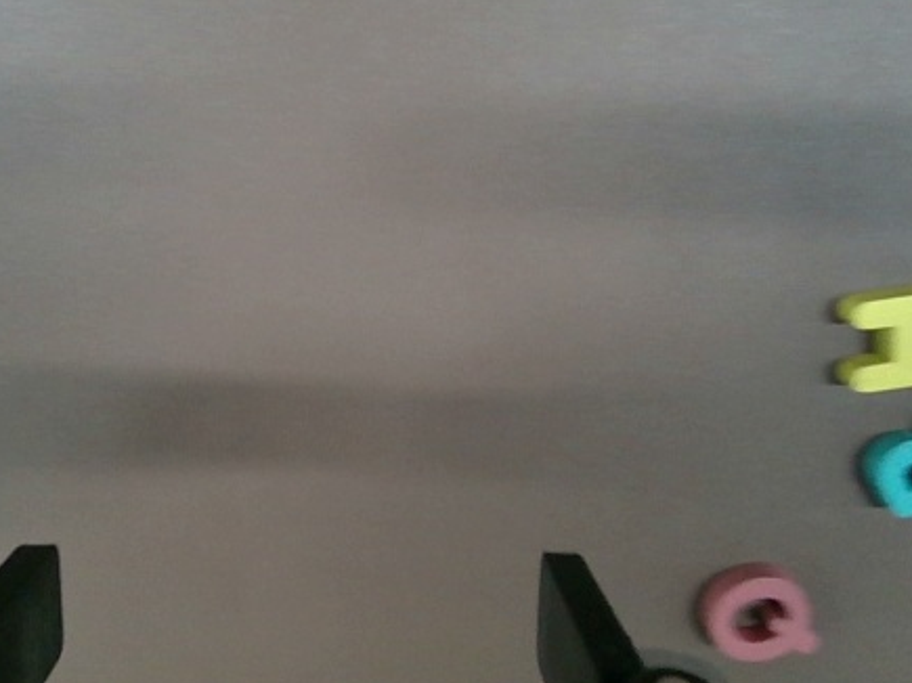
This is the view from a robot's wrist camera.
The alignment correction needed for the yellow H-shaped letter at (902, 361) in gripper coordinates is 17.5cm right and 3.3cm up.
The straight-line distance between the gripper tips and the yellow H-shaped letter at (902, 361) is 19.6cm.
